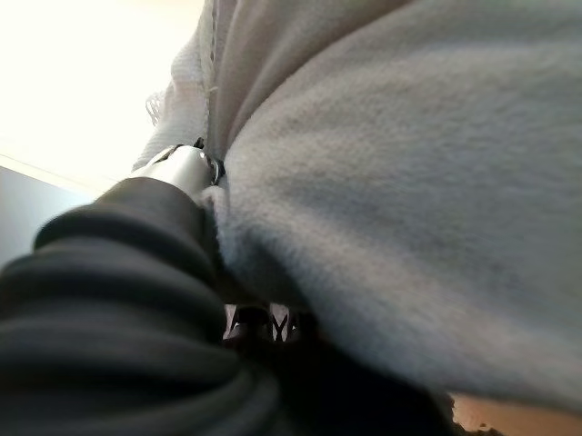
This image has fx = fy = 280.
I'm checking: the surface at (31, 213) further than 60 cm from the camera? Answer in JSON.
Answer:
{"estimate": true}
